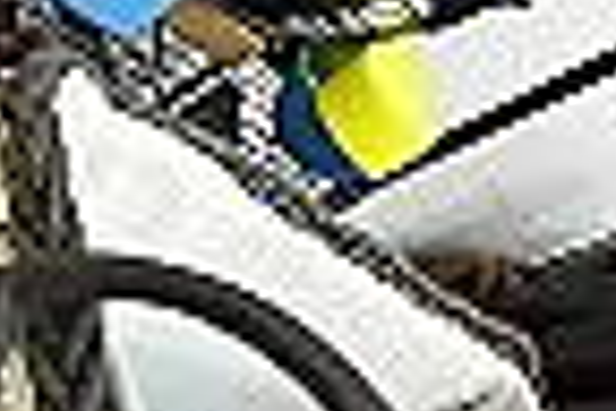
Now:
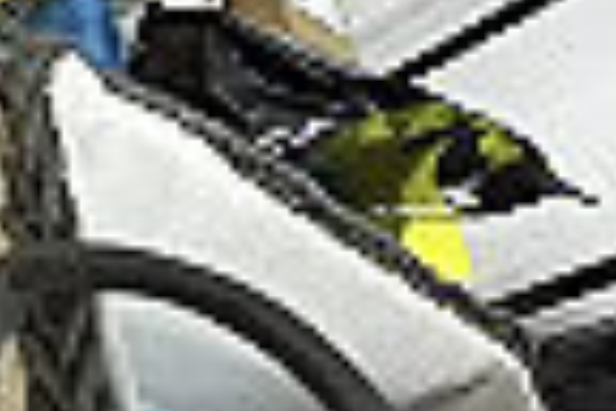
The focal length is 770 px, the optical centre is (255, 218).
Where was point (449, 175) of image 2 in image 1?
out of view
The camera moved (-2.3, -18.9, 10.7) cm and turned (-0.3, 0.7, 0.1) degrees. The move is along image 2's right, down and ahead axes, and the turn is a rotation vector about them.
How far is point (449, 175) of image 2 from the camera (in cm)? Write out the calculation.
Match in image 1: out of view, so can't triangulate
Estimated depth ≈ 56.1 cm
